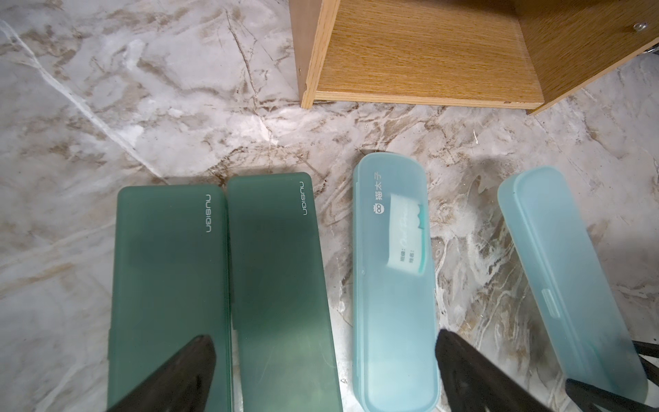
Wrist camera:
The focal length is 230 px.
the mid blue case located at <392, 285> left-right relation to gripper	right
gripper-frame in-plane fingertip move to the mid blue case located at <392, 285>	right by 6 centimeters, then down by 6 centimeters
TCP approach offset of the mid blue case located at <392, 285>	9 centimeters
